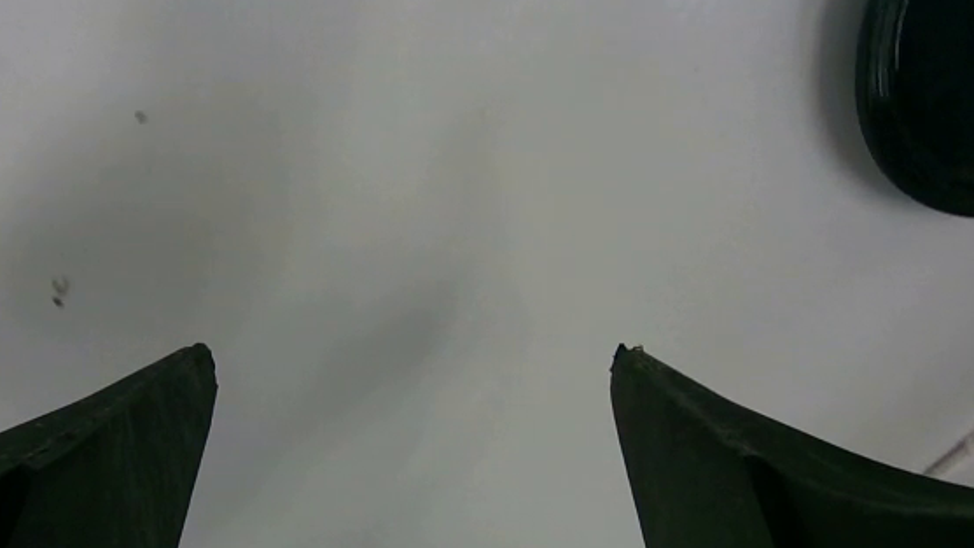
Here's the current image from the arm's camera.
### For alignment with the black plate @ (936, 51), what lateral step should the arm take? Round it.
17 cm right

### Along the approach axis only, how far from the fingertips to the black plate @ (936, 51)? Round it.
12 cm

